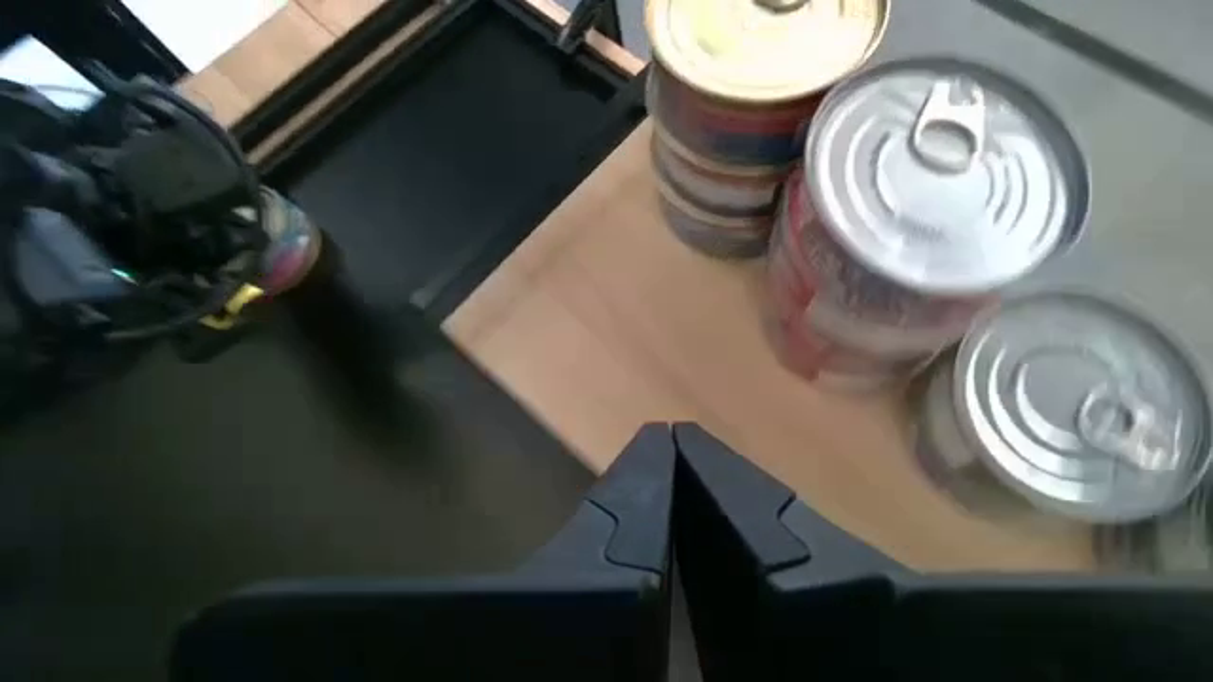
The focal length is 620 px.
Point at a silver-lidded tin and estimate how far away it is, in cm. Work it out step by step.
Location: (944, 167)
Opposite edges: (874, 69), (1015, 280)
Size in the image = sqrt((1015 - 874)^2 + (280 - 69)^2) = 254 px
Physical size: about 8.0 cm
Depth = focal length * physical size / size in the image = 620 * 8.0 / 254 = 19.5 cm
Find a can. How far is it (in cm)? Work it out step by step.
Location: (1068, 400)
Opposite edges: (1056, 515), (1078, 294)
Size in the image = sqrt((1078 - 1056)^2 + (515 - 294)^2) = 222 px
Physical size: about 8.4 cm
Depth = focal length * physical size / size in the image = 620 * 8.4 / 222 = 23.5 cm
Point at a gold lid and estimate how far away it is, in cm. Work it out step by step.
Location: (755, 50)
Opposite edges: (654, 52), (870, 52)
Size in the image = 870 - 654 = 216 px
Physical size: about 7.3 cm
Depth = focal length * physical size / size in the image = 620 * 7.3 / 216 = 21.0 cm
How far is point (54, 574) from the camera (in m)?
0.469
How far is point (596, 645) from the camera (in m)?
0.034
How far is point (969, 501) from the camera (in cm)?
27.2
